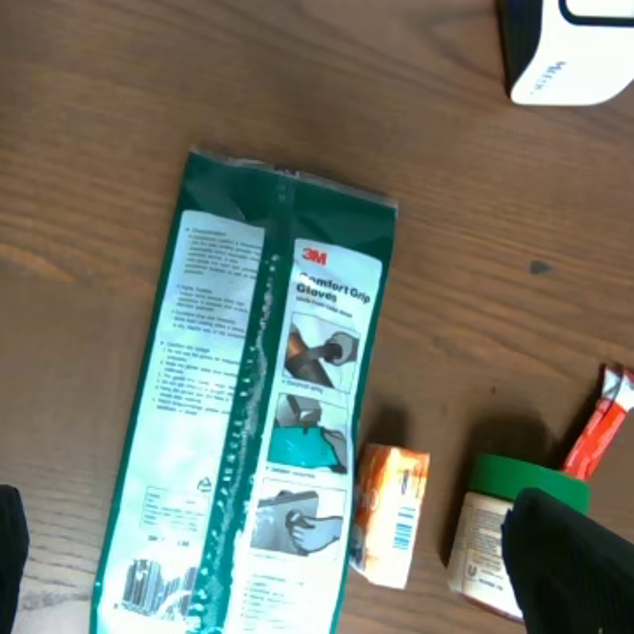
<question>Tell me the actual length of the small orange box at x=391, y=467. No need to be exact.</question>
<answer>approximately 7 cm</answer>
